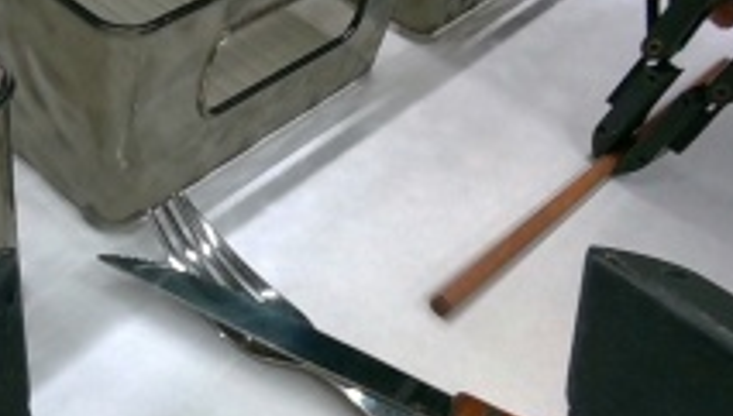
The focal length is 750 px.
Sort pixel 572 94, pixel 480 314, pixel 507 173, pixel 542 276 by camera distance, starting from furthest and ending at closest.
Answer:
pixel 572 94, pixel 507 173, pixel 542 276, pixel 480 314

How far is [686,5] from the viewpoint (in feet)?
0.939

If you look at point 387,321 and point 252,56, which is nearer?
point 387,321

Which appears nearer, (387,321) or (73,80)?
(73,80)

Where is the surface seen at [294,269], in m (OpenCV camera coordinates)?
(-0.024, 0.020, 0.238)

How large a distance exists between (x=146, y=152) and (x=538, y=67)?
0.213 meters

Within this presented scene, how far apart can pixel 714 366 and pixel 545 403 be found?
0.514 feet

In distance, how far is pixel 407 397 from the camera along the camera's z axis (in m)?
0.206

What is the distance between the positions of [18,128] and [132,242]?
5.2cm

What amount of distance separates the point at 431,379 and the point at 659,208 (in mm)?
139

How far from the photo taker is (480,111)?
0.327m

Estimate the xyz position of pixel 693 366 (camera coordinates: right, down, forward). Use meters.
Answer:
(0.034, 0.017, 0.084)

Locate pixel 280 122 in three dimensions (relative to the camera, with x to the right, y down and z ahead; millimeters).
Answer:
(-32, -32, 275)

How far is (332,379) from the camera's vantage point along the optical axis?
205 millimetres

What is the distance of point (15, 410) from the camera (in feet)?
0.283

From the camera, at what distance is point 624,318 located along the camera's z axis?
0.306ft

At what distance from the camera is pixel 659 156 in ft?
1.033

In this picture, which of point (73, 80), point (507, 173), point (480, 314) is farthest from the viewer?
point (507, 173)

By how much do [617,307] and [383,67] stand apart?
249 mm

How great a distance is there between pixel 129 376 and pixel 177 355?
0.015 meters

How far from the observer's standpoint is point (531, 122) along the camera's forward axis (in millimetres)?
332

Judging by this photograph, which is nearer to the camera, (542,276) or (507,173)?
(542,276)

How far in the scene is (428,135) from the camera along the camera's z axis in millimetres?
307
